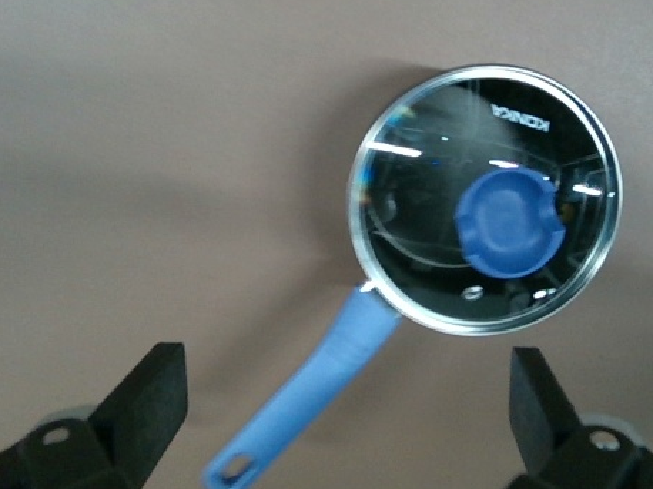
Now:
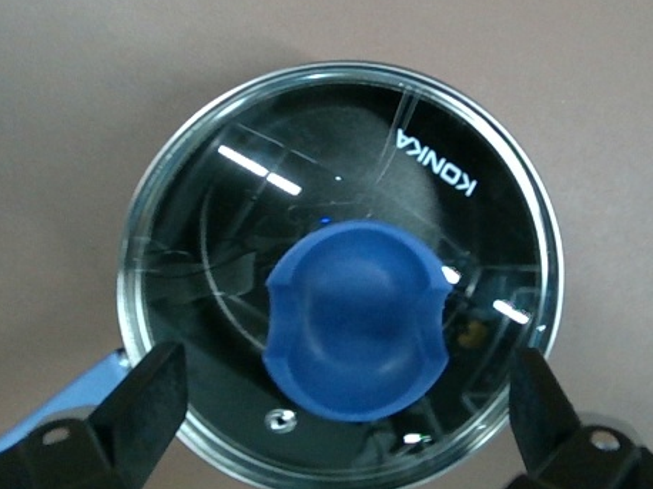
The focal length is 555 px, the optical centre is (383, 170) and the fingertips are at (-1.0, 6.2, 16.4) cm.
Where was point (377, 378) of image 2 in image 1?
[527, 250]
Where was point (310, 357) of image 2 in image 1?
[488, 249]
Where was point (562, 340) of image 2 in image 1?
[628, 198]
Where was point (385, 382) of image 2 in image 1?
[533, 251]
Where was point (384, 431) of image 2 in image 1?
[521, 293]
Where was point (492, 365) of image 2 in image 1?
[583, 231]
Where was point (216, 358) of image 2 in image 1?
[407, 275]
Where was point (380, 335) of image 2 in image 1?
[522, 226]
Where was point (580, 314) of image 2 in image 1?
[637, 177]
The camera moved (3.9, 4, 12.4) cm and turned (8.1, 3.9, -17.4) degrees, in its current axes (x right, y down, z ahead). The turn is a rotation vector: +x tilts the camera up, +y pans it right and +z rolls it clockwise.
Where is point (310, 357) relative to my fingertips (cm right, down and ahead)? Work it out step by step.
Match in image 1: (488, 249)
Lens distortion: small
Corrected for the turn = (488, 249) rotated by (-8.1, -3.9, 17.4) degrees = (412, 352)
Disparity in x = 412 − 310 = 102 px
Pixels from centre = 412 − 383 = 29 px
Depth = (focal length × move right − pixels from centre × move ahead) ÷ disparity = (555 × 3.9 − 29 × 12.4) ÷ 102 = (2164.5 − 359.6) ÷ 102 = 1804.9 ÷ 102 = 17.7 cm
Right of the camera = (x − centre x) × depth ÷ focal length = (310 − 383) × 17.7 ÷ 555 = -2.3 cm
Down from the camera = (y − centre y) × depth ÷ focal length = (357 − 170) × 17.7 ÷ 555 = 6.0 cm
From the fingertips = (right, down, depth) − fingertips = (-2.3, 6.0, 17.7) − (-1.0, 6.2, 16.4) = (-1.3, -0.2, 1.3) cm
Between the fingers? maybe
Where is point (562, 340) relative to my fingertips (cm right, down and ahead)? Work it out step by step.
Match in image 1: (628, 198)
Lens distortion: small
Corrected for the turn = (628, 198) rotated by (-8.1, -3.9, 17.4) degrees = (559, 342)
Disparity in x = 559 − 562 = -3 px, too small to triangulate
Depth ≈ 31.5 cm
Right of the camera = (x − centre x) × depth ÷ focal length = (562 − 383) × 31.5 ÷ 555 = 10.2 cm
Down from the camera = (y − centre y) × depth ÷ focal length = (340 − 170) × 31.5 ÷ 555 = 9.6 cm
From the fingertips = (right, down, depth) − fingertips = (10.2, 9.6, 31.5) − (-1.0, 6.2, 16.4) = (11.2, 3.4, 15.1) cm
Between the fingers? no
